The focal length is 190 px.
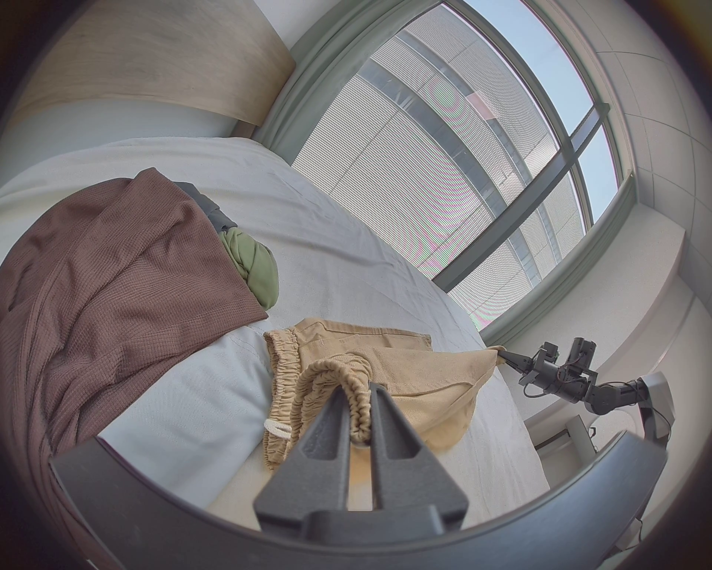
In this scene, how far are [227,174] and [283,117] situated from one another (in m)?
0.654

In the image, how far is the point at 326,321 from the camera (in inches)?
10.87

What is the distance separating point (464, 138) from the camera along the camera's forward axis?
2.953ft

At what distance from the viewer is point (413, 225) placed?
1.217 meters

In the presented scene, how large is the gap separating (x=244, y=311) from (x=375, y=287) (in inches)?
15.51

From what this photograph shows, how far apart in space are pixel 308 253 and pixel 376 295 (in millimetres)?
211

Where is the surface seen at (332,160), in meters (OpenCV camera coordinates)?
(-0.127, -0.726, 0.987)

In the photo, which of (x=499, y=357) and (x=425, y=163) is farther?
(x=425, y=163)

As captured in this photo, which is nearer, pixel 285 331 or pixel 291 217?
pixel 285 331

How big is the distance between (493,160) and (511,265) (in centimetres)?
82.0

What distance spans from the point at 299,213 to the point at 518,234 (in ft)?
5.074

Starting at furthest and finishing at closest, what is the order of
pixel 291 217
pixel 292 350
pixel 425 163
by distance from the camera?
pixel 425 163, pixel 291 217, pixel 292 350

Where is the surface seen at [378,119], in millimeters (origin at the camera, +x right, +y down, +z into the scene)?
(133, -939, 867)

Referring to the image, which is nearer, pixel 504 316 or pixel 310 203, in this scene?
pixel 310 203

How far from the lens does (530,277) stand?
132.6 centimetres

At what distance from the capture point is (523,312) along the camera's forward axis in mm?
1389

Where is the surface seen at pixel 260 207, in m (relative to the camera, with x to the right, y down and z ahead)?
(-0.220, -0.181, 0.399)

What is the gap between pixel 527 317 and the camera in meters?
1.420

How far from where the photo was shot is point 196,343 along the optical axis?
0.410ft

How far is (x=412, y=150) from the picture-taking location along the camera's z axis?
961 millimetres

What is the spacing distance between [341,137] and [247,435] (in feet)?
4.114

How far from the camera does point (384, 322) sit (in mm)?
437

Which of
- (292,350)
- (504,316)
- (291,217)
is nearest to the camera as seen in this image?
(292,350)
